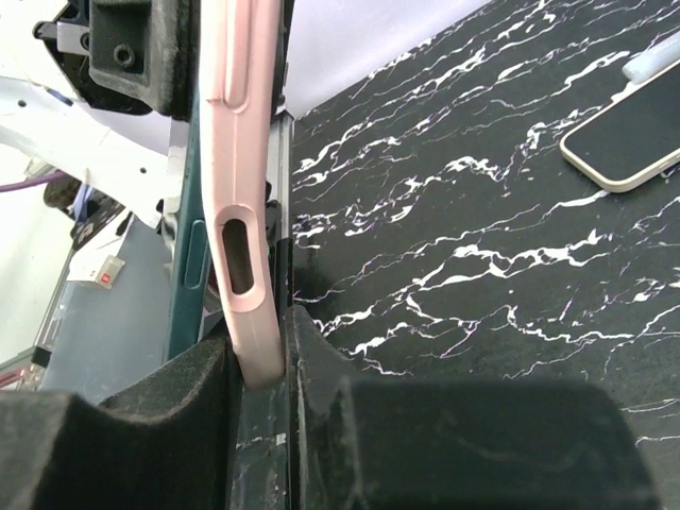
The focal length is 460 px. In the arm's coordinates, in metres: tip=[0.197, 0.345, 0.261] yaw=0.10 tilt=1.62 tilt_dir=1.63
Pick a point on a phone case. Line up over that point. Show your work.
Phone case: at (616, 186)
Spot straight below the gripper: (488, 497)
Offset right in the image ≈ 0.162 m
Offset up in the image ≈ 0.181 m
Image right, in the arm's axes = (cos(yaw), sin(yaw)) = (cos(0.10), sin(0.10)) = (0.995, 0.100)
Image up, in the arm's axes = (-sin(yaw), cos(yaw)) = (-0.100, 0.995)
Move = offset right * image right + offset up * image up = 0.162 * (0.995, 0.100) + 0.181 * (-0.100, 0.995) = (0.143, 0.196) m
Target = tip + move = (0.197, 0.345) + (0.143, 0.196) = (0.340, 0.541) m
Distance to move = sqrt(0.143^2 + 0.196^2) = 0.243 m
Lined up before the move (within 0.02 m)? 0.243 >= 0.02, so no
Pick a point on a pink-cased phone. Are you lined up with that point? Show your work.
Pink-cased phone: at (244, 153)
Spot straight below the gripper: (488, 497)
Offset right in the image ≈ 0.043 m, ignoring height (the point only appears left of the landing spot because of the viewpoint)
Offset up in the image ≈ -0.022 m, ignoring height (the point only appears above the landing spot because of the viewpoint)
Image right, in the arm's axes = (cos(yaw), sin(yaw)) = (cos(0.10), sin(0.10)) = (0.995, 0.100)
Image up, in the arm's axes = (-sin(yaw), cos(yaw)) = (-0.100, 0.995)
Move = offset right * image right + offset up * image up = 0.043 * (0.995, 0.100) + (-0.022) * (-0.100, 0.995) = (0.045, -0.018) m
Target = tip + move = (0.197, 0.345) + (0.045, -0.018) = (0.242, 0.327) m
Distance to move = sqrt(0.045^2 + (-0.018)^2) = 0.048 m
Lined up (within 0.02 m)? 0.048 >= 0.02, so no
